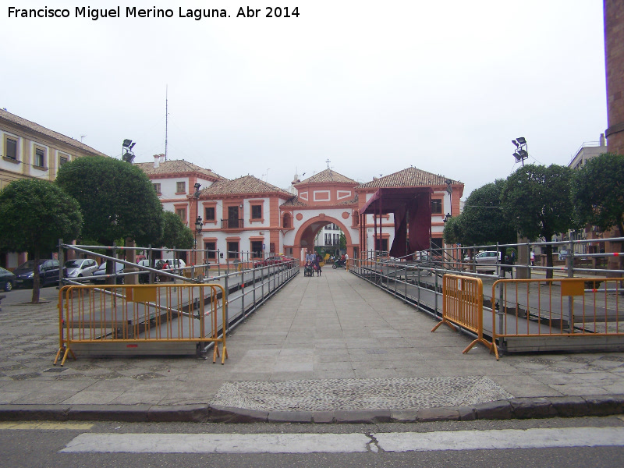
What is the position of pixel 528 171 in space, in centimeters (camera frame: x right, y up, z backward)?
(801, 232, -1680)

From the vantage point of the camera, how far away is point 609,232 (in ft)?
60.5

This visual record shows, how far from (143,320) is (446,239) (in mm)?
28229

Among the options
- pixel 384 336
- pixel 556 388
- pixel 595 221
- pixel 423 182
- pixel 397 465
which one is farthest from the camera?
pixel 423 182

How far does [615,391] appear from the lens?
4531 millimetres

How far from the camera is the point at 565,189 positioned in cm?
1627

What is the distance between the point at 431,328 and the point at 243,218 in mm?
39867

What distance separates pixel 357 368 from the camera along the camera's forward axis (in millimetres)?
5629

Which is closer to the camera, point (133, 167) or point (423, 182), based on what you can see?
point (133, 167)

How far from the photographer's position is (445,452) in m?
3.55

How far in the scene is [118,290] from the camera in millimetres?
6293

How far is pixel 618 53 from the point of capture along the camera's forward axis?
17516 mm

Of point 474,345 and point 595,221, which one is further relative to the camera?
point 595,221

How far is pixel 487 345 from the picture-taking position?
621cm

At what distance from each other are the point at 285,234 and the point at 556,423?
143ft

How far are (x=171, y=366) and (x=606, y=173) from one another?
13.5 m

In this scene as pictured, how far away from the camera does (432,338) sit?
24.0 feet

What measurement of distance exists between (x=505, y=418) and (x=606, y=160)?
1243 cm

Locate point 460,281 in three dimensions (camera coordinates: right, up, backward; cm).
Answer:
(228, -72, -697)

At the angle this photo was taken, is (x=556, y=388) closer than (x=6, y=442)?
No

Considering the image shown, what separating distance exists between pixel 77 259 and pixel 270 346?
25.4 metres

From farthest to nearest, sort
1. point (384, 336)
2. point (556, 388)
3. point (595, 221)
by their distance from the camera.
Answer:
point (595, 221) → point (384, 336) → point (556, 388)

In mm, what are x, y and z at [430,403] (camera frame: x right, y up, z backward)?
(1155, -1648, -4410)
